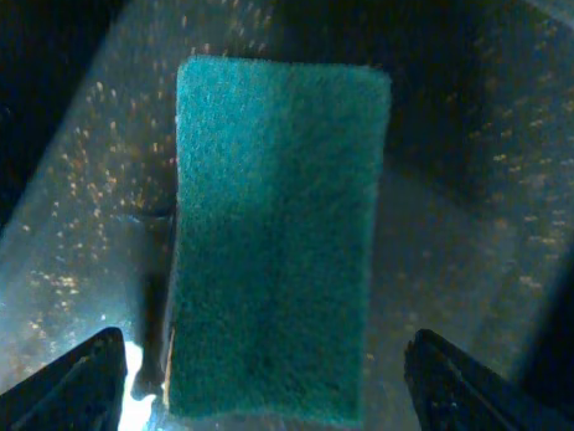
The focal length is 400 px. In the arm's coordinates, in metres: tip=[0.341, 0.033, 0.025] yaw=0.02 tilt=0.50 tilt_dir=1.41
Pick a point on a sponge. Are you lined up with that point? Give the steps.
Sponge: pixel (277, 232)
Spot straight below the gripper: (261, 346)
Offset right in the picture ~ 0.004 m
Offset up in the picture ~ 0.028 m
Picture right, in the arm's axes = (cos(yaw), sin(yaw)) = (cos(0.02), sin(0.02)) = (1.000, 0.020)
Picture up, in the arm's axes = (-sin(yaw), cos(yaw)) = (-0.020, 1.000)
Move = offset right * picture right + offset up * picture up = 0.004 * (1.000, 0.020) + 0.028 * (-0.020, 1.000) = (0.003, 0.028) m
Goal = tip + move = (0.341, 0.033) + (0.003, 0.028) = (0.344, 0.061) m
Distance to move = sqrt(0.003**2 + 0.028**2) = 0.028 m
Lined up (within 0.02 m)? 0.028 >= 0.02, so no
